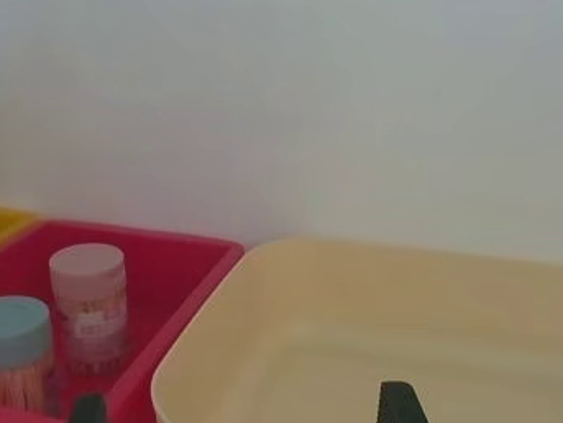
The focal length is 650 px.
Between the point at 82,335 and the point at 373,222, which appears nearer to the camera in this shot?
the point at 82,335

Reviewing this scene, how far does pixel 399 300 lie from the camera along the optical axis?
465 millimetres

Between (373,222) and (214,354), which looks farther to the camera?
(373,222)

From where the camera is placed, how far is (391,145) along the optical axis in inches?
17.43

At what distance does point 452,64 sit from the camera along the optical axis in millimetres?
416

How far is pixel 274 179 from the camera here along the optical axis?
47.1cm

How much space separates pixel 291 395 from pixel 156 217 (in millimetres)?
179

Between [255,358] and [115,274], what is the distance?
114 mm

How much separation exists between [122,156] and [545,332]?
1.079 ft

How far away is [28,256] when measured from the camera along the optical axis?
48.2 centimetres

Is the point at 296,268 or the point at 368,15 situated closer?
the point at 368,15

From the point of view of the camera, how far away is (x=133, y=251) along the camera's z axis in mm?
491

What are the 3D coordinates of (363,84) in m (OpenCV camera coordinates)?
(0.052, -0.082, 0.434)

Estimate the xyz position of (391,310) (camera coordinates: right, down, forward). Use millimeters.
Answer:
(78, 72, 468)

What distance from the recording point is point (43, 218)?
1.711 feet

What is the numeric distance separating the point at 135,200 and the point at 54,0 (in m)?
0.157

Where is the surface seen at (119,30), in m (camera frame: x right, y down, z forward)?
(-0.116, -0.129, 0.463)

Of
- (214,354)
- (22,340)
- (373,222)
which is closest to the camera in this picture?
(22,340)

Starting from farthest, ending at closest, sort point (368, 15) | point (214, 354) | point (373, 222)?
1. point (373, 222)
2. point (368, 15)
3. point (214, 354)

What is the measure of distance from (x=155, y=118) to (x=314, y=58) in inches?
4.96

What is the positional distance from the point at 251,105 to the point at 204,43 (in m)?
0.053

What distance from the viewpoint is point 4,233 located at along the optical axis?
0.486 m

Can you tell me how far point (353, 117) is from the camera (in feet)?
1.454
